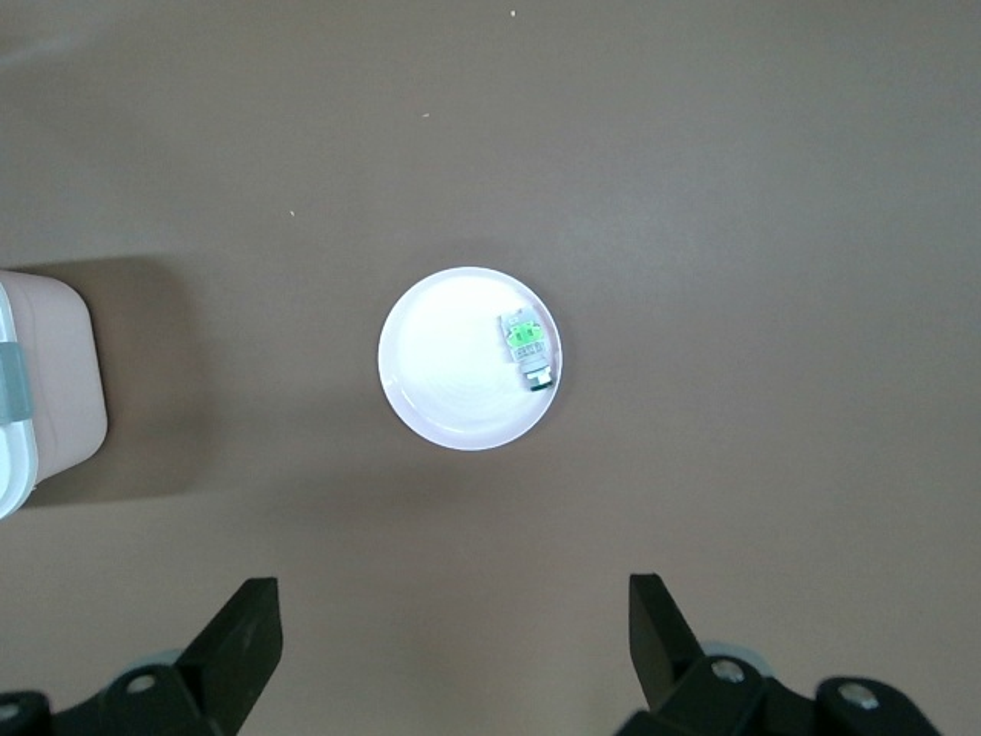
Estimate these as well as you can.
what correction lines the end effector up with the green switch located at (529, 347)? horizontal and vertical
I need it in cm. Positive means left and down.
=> (-4.9, -3.4)
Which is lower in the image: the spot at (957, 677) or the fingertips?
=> the spot at (957, 677)
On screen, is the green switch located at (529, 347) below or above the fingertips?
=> above
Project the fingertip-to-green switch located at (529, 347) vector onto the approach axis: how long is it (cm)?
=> 42.4
